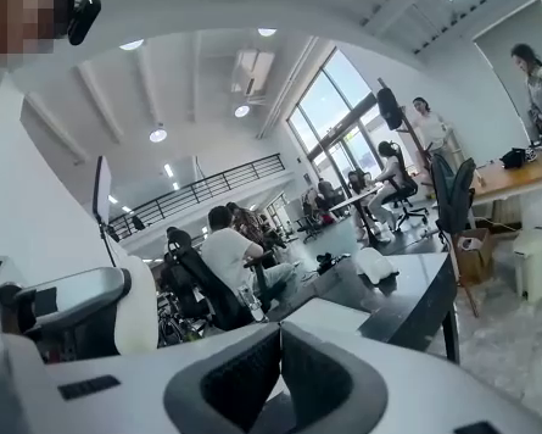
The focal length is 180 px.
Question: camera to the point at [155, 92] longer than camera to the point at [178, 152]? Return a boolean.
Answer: false

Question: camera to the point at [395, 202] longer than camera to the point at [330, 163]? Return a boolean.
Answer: false

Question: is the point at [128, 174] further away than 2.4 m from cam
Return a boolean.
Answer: true

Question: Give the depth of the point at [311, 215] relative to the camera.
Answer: approximately 5.43 m

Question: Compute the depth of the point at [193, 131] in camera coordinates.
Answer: approximately 5.92 m

